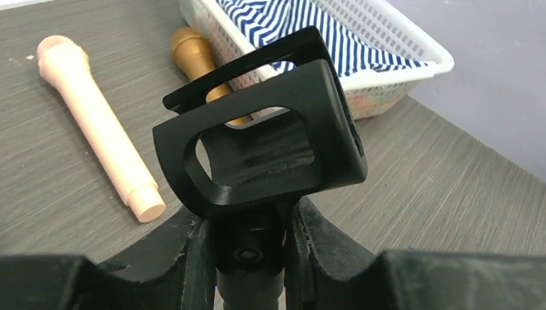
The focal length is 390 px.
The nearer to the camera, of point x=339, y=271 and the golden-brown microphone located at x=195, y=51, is point x=339, y=271.
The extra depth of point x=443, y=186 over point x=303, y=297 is 38.1 cm.
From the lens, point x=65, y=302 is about 3.6 cm away.
